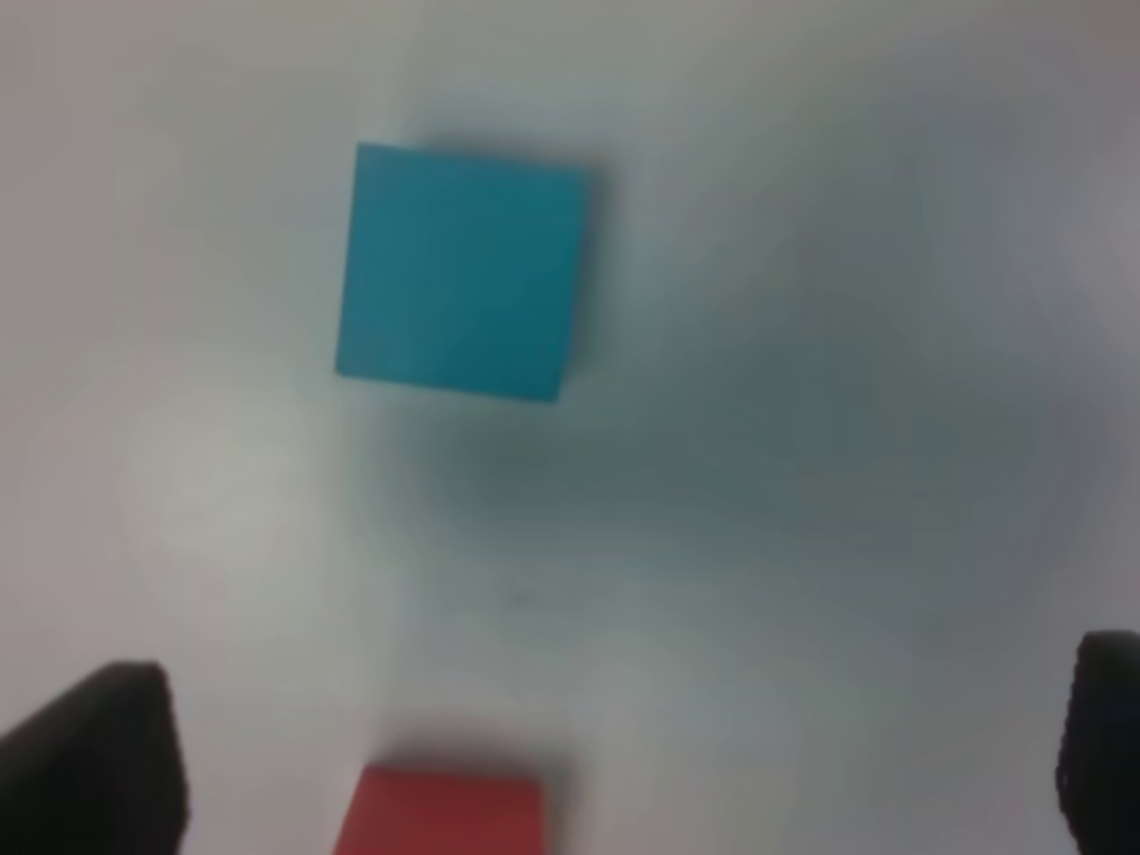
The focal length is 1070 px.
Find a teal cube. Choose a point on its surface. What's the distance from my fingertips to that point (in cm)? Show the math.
Where the fingertips would meet: at (607, 709), depth ≈ 12.0 cm
Teal cube: at (465, 269), depth ≈ 18.3 cm
Forward = object depth − fingertip depth = 18.3 − 12.0 = 6.3 cm
Right of the fingertips ≈ -2.2 cm
Down from the fingertips ≈ -5.9 cm
Distance = √(forward² + right² + down²) = √(6.3² + (-2.2)² + (-5.9)²) = 8.9 cm
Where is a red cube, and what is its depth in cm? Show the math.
Pixel: (439, 809)
Edges: (348, 809), (544, 809)
Apparent span = 544 − 348 = 196 px
Real span ≈ 3.9 cm
Depth = focal length × real span / apparent span = 1070 × 3.9 / 196 = 21.3 cm
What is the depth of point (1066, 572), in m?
0.234
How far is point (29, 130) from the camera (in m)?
0.216
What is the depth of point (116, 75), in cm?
21.6
